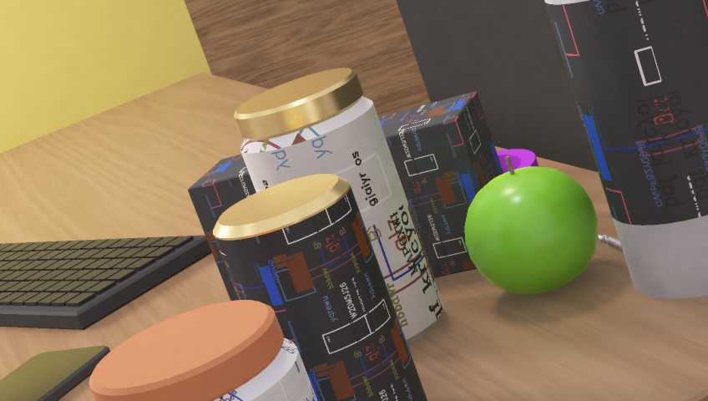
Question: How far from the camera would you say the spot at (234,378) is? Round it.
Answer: I'd estimate 56 centimetres.

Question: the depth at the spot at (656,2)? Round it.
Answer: Depth: 68 centimetres.

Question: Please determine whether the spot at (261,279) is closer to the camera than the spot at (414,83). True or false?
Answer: True.

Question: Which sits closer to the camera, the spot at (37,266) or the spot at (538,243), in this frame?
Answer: The spot at (538,243) is the nearer one.

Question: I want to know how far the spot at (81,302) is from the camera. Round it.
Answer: 104 centimetres or so.

